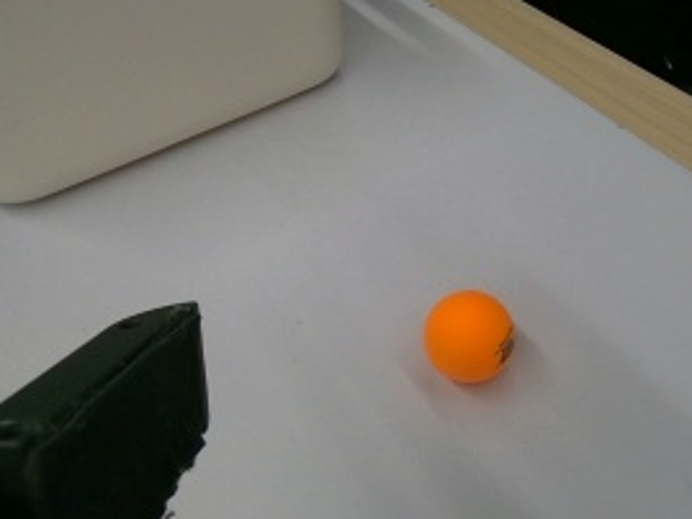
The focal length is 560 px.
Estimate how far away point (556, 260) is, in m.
0.291
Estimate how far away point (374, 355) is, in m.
0.260
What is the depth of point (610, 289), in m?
0.279
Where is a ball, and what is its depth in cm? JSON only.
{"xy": [469, 335], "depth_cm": 22.8}
